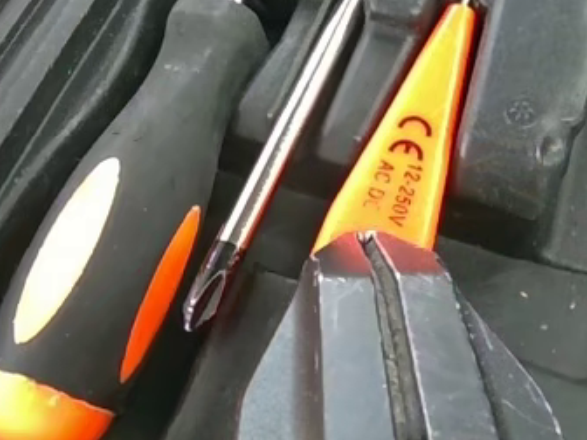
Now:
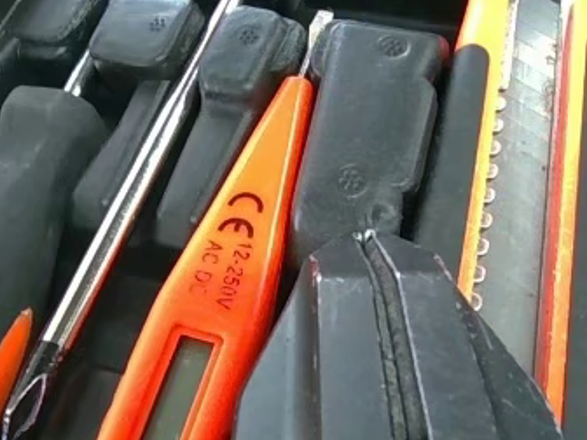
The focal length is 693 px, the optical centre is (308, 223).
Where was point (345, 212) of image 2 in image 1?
[515, 141]
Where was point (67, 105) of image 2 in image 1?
[233, 14]
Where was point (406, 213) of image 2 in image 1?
[573, 147]
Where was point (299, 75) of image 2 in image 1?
[462, 3]
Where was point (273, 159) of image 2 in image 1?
[439, 85]
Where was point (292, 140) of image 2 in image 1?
[457, 67]
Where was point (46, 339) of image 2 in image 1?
[223, 239]
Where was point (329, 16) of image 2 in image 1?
out of view
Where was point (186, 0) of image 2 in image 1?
out of view
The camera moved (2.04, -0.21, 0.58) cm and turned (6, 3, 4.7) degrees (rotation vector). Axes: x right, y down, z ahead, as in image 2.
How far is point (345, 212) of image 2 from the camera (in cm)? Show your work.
Same point in image 1: (515, 141)
Lens distortion: small
Corrected for the turn = (515, 141) rotated by (-6, -3, -4.7) degrees = (470, 200)
Disparity in x = 470 - 345 = 125 px
Pixels from centre = 470 - 308 = 162 px
Depth = (focal length * move right - pixels from centre * move ahead) / disparity = (693 * 2.04 - 162 * 0.58) / 125 = (1413.72 - 93.96) / 125 = 1319.76 / 125 = 10.6 cm
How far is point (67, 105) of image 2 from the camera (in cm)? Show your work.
Same point in image 1: (233, 14)
Lens distortion: small
Corrected for the turn = (233, 14) rotated by (-6, -3, -4.7) degrees = (185, 98)
Disparity in x = 185 - 67 = 118 px
Pixels from centre = 185 - 308 = -123 px
Depth = (focal length * move right - pixels from centre * move ahead) / disparity = (693 * 2.04 - (-123) * 0.58) / 118 = (1413.72 - (-71.34)) / 118 = 1485.06 / 118 = 12.6 cm
